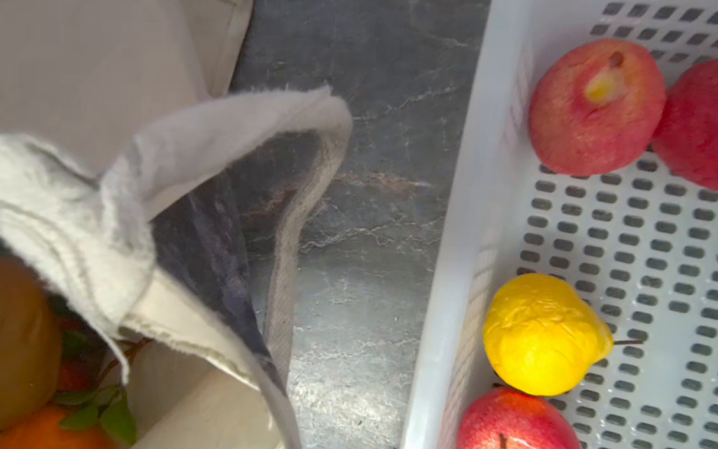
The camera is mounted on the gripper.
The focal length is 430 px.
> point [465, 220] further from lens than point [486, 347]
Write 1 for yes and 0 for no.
0
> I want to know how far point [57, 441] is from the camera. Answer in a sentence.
It's roughly 222 millimetres from the lens.
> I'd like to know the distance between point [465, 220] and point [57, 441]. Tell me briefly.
Around 244 millimetres, point to point.
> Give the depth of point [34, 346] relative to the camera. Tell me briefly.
Approximately 217 millimetres.
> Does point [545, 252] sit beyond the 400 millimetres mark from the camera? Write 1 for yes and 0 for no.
0
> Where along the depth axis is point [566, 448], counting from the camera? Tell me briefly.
Maybe 207 millimetres.
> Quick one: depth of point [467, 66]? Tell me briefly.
About 263 millimetres from the camera.
